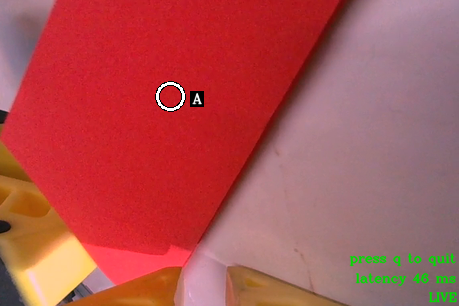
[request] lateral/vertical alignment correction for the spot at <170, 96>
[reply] 0.008 m left; 0.056 m up
